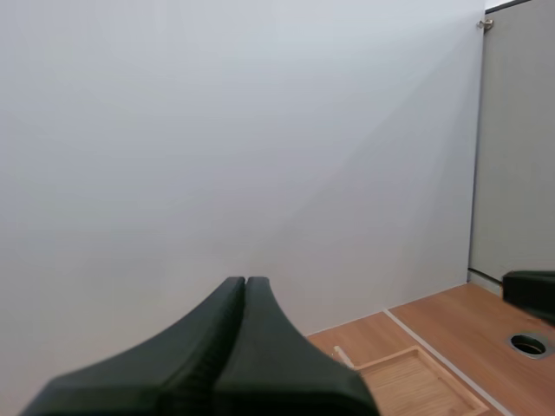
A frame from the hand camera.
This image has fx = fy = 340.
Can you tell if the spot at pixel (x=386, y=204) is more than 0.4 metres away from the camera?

yes

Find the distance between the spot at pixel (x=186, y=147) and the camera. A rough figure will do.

54 centimetres

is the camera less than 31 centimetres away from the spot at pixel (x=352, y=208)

no

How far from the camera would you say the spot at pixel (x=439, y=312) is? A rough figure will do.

79 centimetres

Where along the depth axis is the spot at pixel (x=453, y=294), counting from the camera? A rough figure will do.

86 centimetres

